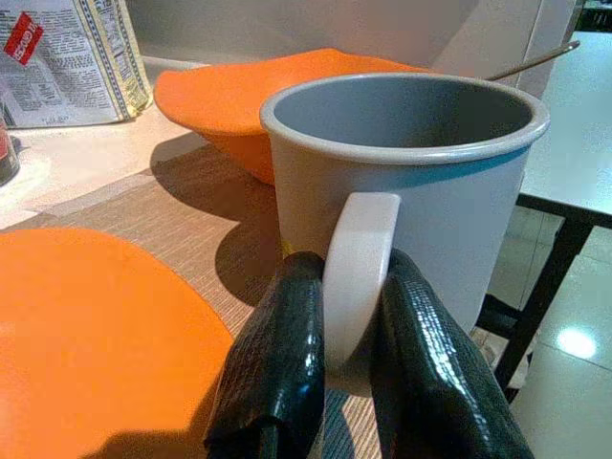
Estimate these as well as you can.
Work out how far the surface at (401,199) is from the surface at (453,98). Use millimeters. Just the number.
Answer:
76
What's the spatial distance between the surface at (20,274) and the surface at (462,175)? Use millimeters. Just the number.
Answer:
171
At which pixel can you see the pale mug handle, and how far away, in millimeters?
Answer:
(357,278), 77 mm
